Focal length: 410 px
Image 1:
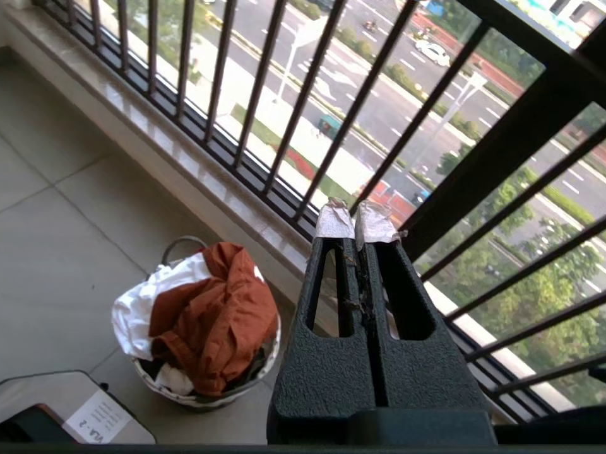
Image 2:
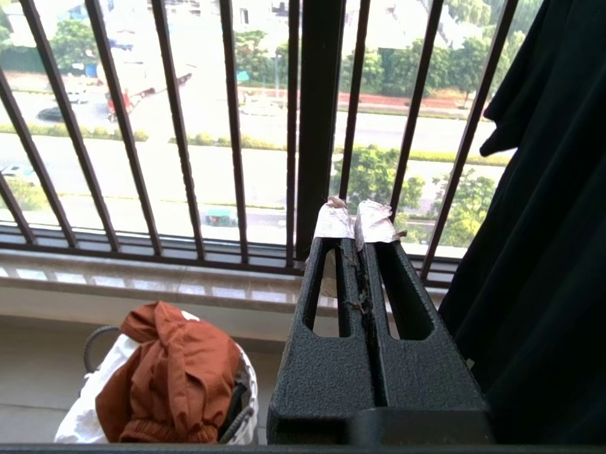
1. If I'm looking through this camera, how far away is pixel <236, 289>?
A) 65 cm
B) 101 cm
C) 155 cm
B)
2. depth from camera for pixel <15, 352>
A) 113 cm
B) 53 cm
A)
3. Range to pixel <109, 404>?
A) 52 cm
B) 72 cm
B)
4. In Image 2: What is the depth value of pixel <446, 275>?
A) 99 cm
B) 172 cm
A)
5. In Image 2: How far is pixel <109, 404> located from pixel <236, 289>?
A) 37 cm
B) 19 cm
A)
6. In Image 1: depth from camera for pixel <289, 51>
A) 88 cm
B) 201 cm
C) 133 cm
A)
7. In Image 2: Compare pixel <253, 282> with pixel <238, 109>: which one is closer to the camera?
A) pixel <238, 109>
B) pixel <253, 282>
A)
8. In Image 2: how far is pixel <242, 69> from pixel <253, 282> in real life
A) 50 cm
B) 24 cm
A)
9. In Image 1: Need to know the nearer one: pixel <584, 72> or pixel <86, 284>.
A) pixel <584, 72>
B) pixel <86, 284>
A)
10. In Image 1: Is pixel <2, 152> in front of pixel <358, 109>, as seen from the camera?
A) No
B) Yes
A)
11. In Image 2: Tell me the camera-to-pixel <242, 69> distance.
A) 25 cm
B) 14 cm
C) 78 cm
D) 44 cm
C)
